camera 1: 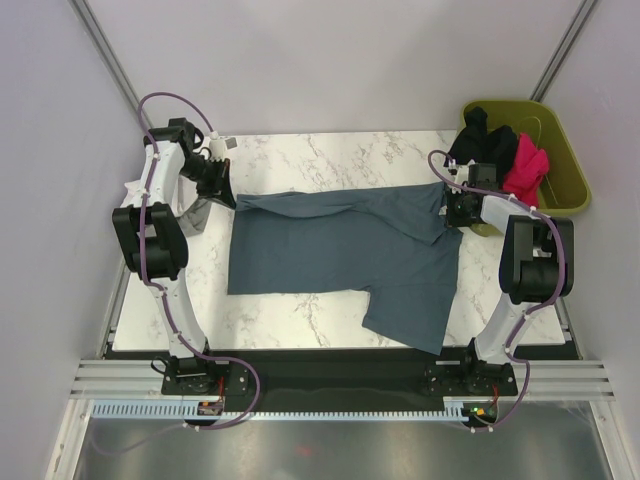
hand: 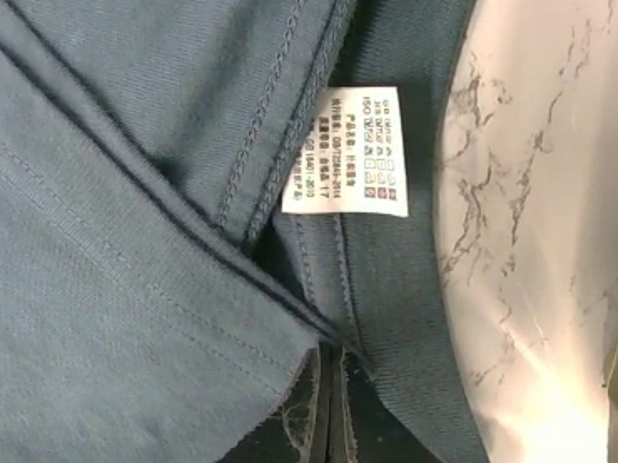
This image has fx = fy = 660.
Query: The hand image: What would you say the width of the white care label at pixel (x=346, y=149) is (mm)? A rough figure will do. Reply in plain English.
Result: Probably around 22 millimeters.
